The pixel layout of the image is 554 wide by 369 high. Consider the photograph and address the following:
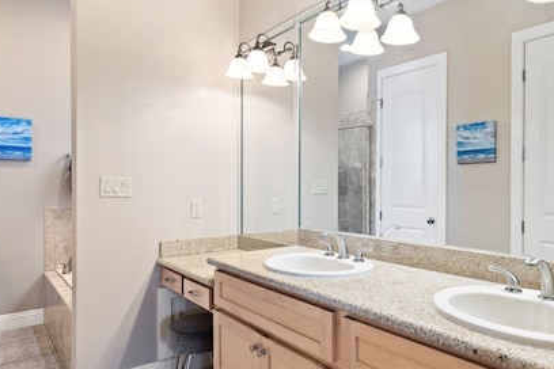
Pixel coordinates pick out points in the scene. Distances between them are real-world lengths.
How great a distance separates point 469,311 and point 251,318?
0.83 metres

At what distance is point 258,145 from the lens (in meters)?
2.70

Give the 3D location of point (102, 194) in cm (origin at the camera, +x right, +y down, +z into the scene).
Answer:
(-92, 6, 238)

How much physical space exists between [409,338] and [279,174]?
168 cm

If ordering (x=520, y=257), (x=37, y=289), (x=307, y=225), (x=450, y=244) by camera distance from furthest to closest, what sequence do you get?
(x=37, y=289), (x=307, y=225), (x=450, y=244), (x=520, y=257)

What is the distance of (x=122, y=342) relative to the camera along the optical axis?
2.47m

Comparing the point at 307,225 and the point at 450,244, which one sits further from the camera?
the point at 307,225

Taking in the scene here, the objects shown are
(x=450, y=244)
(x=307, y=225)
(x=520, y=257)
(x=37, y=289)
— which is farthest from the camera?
(x=37, y=289)

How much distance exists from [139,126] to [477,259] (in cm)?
195

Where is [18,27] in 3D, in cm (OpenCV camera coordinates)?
(-202, -124, 365)

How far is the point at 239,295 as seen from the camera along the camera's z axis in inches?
67.2

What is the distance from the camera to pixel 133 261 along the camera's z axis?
2477 mm

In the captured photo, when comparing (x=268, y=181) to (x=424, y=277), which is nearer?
(x=424, y=277)

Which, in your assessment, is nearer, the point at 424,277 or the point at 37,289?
the point at 424,277

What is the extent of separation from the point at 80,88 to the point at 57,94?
1666 mm

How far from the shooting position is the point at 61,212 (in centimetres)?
379

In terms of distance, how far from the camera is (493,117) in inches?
56.0

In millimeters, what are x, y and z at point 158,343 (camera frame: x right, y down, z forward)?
(-688, 951, 2566)

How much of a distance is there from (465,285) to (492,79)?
2.50 feet

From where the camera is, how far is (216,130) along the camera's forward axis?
2755 millimetres

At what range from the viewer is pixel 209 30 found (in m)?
2.75

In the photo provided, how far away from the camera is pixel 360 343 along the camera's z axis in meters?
1.14

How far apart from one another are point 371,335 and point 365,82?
1278 millimetres
